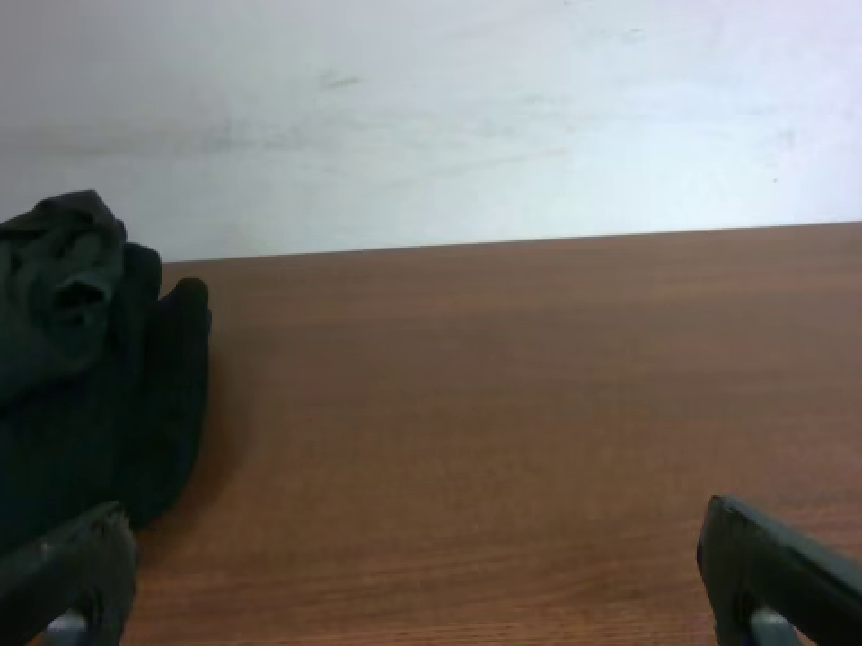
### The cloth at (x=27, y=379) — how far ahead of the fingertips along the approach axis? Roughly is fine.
0.16 meters along the approach axis.

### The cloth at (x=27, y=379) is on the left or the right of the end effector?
For the cloth at (x=27, y=379), it's left.

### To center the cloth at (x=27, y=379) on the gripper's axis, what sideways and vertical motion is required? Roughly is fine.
Move 0.19 meters to the left and 0.07 meters down.

